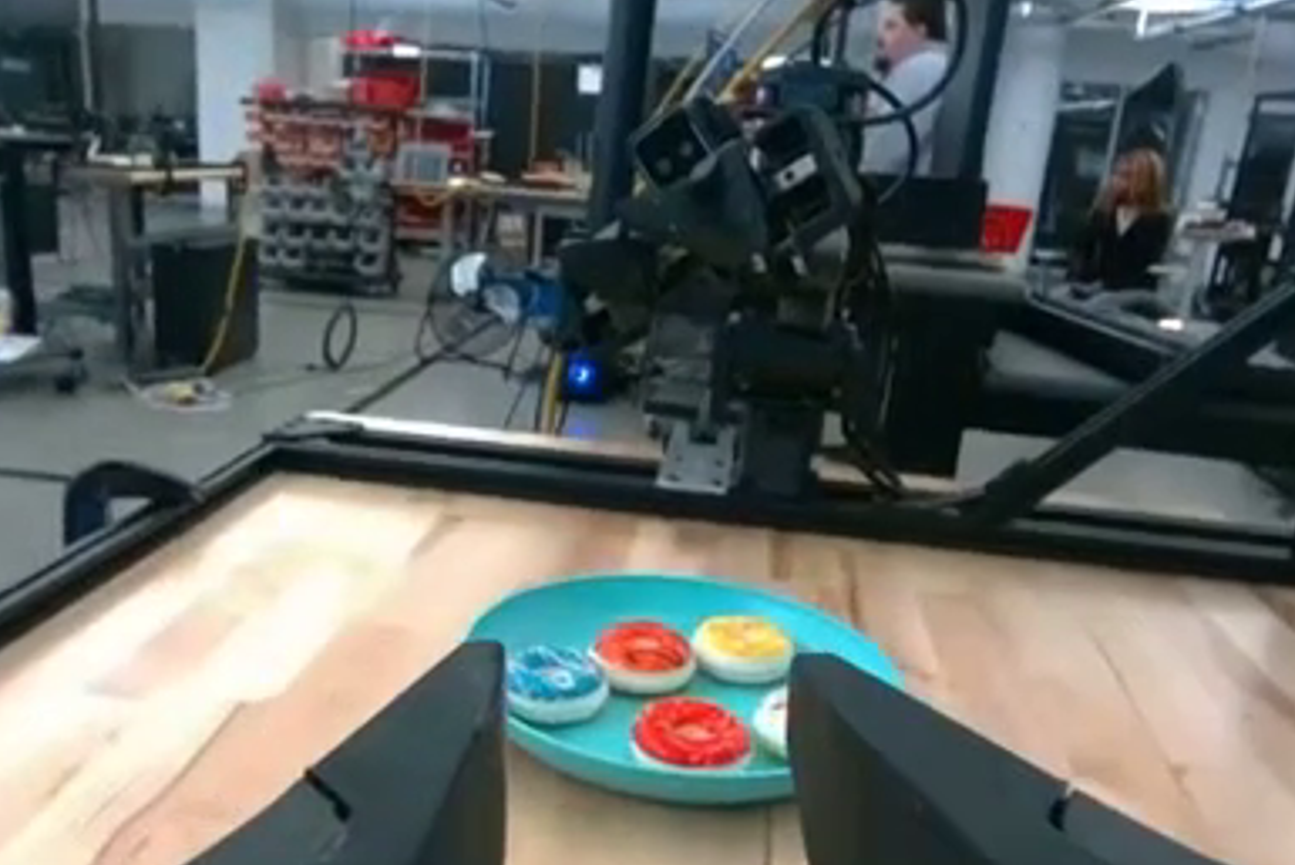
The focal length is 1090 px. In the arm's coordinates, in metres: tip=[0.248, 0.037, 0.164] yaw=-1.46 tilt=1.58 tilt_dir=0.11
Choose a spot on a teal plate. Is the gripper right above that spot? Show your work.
Teal plate: pixel (600, 762)
Spot straight below the gripper: below the image
Gap right in the image ≈ 0.014 m
Gap up in the image ≈ 0.248 m
Image right, in the arm's axes = (cos(yaw), sin(yaw)) = (cos(-1.46), sin(-1.46)) = (0.111, -0.994)
Image up, in the arm's axes = (-sin(yaw), cos(yaw)) = (0.994, 0.111)
Move = gap right × image right + gap up × image up = 0.014 × (0.111, -0.994) + 0.248 × (0.994, 0.111) = (0.248, 0.014) m
New position = tip + move = (0.248, 0.037) + (0.248, 0.014) = (0.496, 0.051) m
Length of the move = √(0.248² + 0.014²) = 0.248 m
Lined up (within 0.02 m)? 0.248 ≥ 0.02, so no
